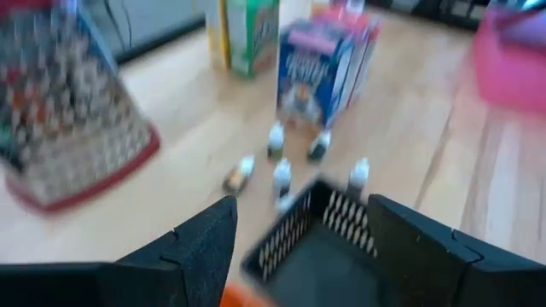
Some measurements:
After a horizontal flip of this frame, like a selfie preview, where would the small bottle at 359,175 appear: left or right?
left
Imagine arms parked at each side of the frame. Which arm, left or right, would need to stretch less to reach the small bottle at 359,175?
right
